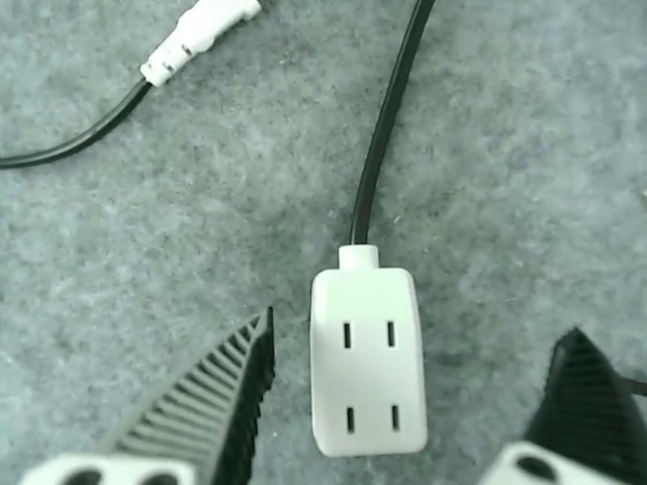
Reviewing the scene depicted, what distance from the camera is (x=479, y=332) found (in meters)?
0.13

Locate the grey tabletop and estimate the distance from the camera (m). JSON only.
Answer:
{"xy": [526, 152], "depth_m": 0.126}

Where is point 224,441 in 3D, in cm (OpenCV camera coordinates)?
(-1.5, 3.4, 7.6)

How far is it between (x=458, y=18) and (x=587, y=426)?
0.10 m

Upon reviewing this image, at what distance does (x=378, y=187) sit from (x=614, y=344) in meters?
0.08

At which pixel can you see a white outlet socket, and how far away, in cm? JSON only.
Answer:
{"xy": [366, 358], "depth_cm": 10.9}

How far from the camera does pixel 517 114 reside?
0.406 ft

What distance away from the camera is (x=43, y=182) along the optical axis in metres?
0.12

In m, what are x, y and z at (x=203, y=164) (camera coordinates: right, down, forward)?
(-0.030, -0.020, 0.123)

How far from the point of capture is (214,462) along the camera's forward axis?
72 millimetres

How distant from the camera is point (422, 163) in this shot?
12.5 cm

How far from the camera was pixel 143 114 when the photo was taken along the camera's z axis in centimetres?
12.0

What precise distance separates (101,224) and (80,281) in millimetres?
17

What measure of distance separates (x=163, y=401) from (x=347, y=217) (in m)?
0.07

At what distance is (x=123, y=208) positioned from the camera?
12.5 centimetres

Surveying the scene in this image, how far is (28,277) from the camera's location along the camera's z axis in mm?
127
